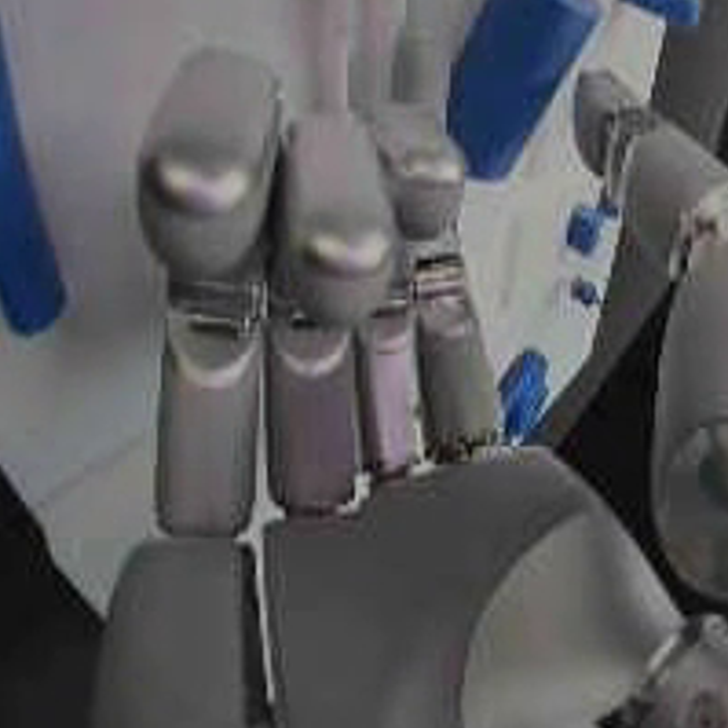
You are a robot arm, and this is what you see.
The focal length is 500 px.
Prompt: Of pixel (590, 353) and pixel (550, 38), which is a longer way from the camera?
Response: Pixel (590, 353).

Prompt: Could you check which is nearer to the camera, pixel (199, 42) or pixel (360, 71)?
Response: Pixel (199, 42).

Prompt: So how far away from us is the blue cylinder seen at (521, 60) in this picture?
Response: About 0.130 m.

